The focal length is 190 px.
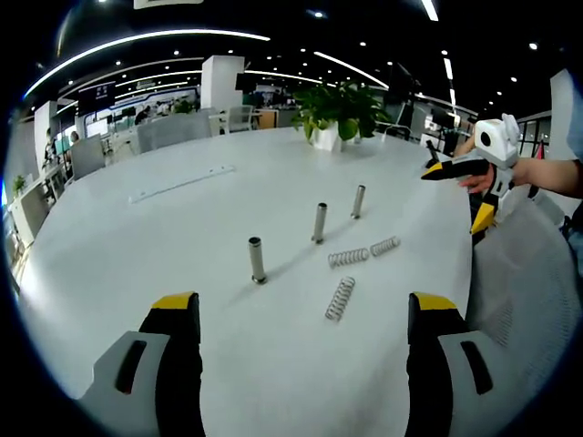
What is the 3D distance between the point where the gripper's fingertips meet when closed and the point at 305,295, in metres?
0.079

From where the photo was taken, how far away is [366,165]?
61.2 centimetres

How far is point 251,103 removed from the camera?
11.456 feet

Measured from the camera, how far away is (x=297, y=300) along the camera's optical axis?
18.4 cm

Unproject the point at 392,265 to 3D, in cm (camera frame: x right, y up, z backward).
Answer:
(12.3, -7.0, -23.0)

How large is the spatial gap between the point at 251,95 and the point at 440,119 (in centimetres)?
492.4

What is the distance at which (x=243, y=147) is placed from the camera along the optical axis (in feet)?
2.367

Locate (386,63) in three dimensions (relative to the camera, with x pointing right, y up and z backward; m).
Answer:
(2.446, 4.209, -3.803)

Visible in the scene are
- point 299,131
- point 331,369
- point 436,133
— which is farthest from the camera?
point 436,133

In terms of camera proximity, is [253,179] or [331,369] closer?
[331,369]

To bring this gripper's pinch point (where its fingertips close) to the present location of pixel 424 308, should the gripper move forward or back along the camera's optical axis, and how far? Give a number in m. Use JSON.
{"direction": "back", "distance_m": 0.040}

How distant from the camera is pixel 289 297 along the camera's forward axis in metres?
0.187

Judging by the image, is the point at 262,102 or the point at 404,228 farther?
the point at 262,102

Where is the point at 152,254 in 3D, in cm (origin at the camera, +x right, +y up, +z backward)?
(-20.7, -5.9, -21.0)

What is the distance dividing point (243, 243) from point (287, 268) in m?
0.073

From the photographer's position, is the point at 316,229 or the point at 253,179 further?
the point at 253,179

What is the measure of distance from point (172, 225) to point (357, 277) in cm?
29.1

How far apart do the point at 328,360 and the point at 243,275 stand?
13.0cm

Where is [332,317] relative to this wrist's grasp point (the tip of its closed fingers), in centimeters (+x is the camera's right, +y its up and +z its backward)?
(2.8, -4.4, -5.2)

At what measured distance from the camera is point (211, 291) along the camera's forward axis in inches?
7.12

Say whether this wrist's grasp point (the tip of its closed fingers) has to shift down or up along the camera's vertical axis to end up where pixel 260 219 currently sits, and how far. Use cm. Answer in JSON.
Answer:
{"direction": "up", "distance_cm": 4.8}

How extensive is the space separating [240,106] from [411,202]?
3.170 metres

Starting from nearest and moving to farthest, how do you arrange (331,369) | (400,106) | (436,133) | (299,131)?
(331,369) < (299,131) < (400,106) < (436,133)

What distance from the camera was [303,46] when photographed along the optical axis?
3.769 m

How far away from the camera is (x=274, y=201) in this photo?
13.99 inches

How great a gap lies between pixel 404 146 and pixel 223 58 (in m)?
4.956

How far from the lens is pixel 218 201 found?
344mm
